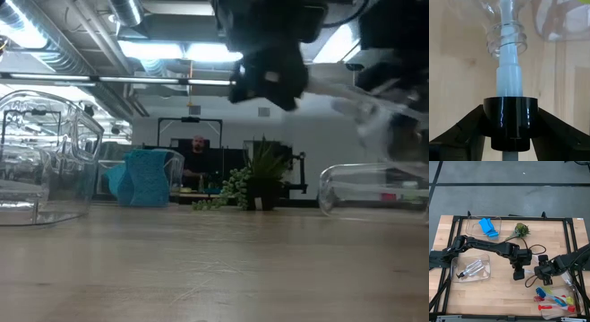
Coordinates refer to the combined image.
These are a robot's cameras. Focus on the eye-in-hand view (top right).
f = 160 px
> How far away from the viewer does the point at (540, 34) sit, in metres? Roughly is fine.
0.28
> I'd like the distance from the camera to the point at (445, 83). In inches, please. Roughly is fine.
8
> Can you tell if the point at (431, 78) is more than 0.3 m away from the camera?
No.
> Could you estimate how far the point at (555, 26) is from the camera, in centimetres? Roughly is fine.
30
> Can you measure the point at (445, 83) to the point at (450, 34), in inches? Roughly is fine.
3
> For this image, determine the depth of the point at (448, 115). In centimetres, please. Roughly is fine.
20
